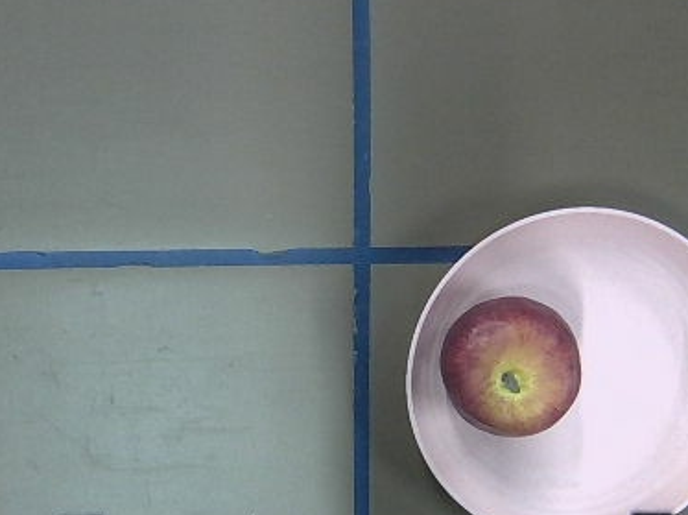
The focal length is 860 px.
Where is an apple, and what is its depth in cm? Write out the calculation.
Pixel: (511, 371)
Endpoints: (510, 296), (510, 436)
Size in the image = 436 - 296 = 140 px
Physical size ~ 7.4 cm
Depth = focal length * physical size / size in the image = 860 * 7.4 / 140 = 45.5 cm
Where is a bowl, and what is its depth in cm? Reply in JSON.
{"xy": [650, 431], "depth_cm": 51.5}
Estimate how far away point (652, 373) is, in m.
0.510
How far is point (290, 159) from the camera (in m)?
0.495
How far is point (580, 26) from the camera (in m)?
0.485
